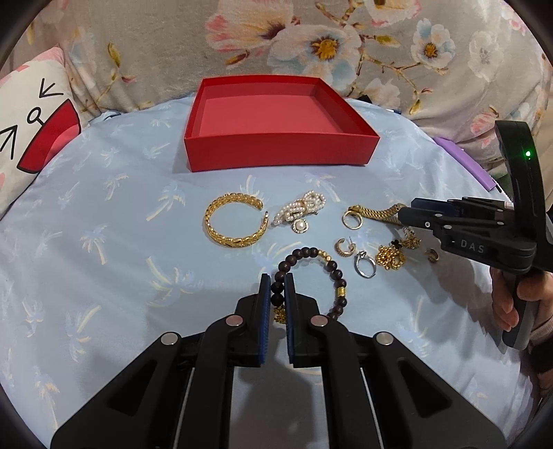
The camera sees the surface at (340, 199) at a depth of 23 centimetres.
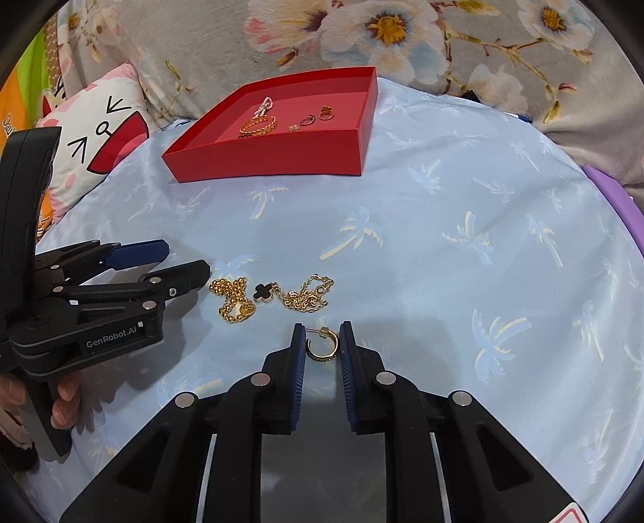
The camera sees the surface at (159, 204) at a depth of 25 centimetres.
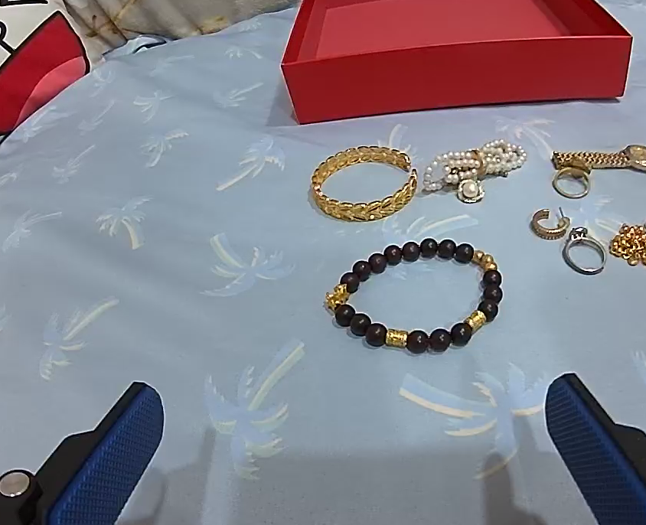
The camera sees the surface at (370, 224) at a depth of 23 centimetres.
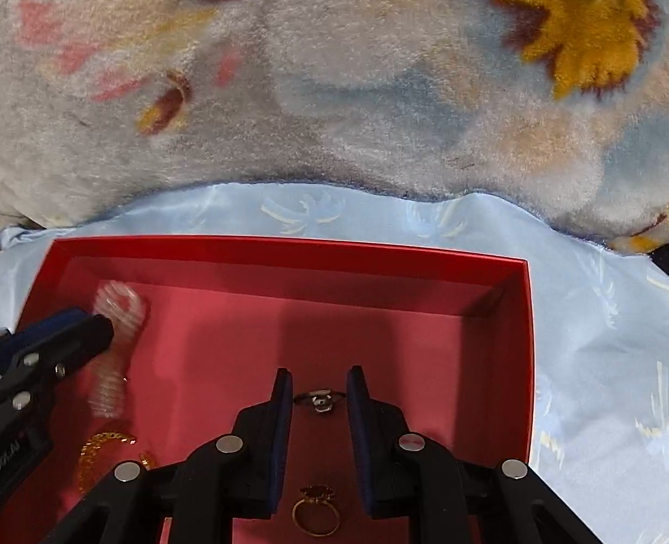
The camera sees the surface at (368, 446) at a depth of 8 centimetres.
